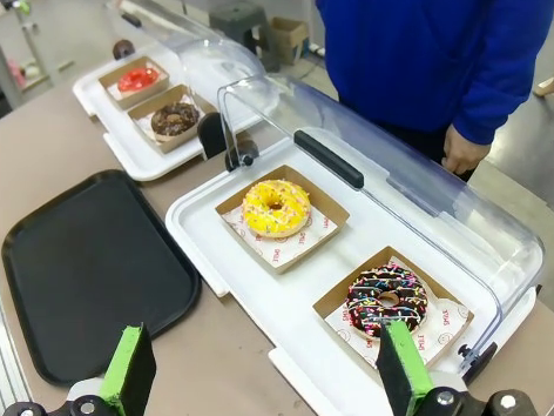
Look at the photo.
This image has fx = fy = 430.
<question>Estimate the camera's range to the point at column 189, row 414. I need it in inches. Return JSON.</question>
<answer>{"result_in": 17.4}</answer>
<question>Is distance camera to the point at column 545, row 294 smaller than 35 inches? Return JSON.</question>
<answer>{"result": false}</answer>
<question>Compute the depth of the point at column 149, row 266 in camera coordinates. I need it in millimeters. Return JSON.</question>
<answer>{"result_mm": 585}</answer>
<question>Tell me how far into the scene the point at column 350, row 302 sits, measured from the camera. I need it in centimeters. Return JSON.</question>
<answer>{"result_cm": 47.3}</answer>
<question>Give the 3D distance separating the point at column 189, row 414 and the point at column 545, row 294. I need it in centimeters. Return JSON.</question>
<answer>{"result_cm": 142.4}</answer>
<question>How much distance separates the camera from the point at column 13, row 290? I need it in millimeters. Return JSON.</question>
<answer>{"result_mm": 576}</answer>
